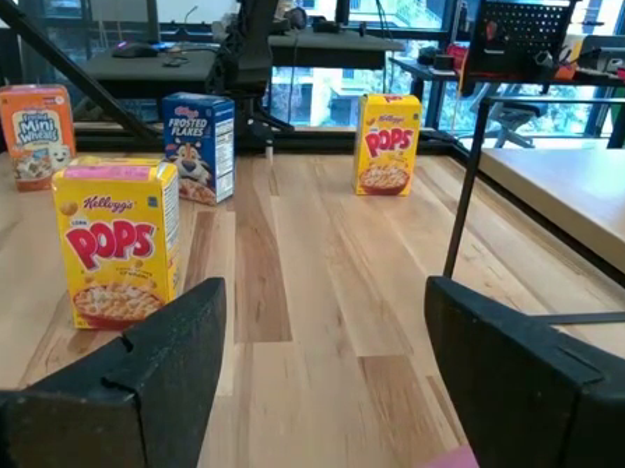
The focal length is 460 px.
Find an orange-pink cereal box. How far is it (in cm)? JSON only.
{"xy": [35, 106], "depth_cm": 53.4}
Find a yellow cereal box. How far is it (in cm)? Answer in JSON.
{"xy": [116, 201], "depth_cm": 29.9}
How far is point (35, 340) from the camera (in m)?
0.330
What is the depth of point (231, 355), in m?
0.325
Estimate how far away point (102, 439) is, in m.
0.051
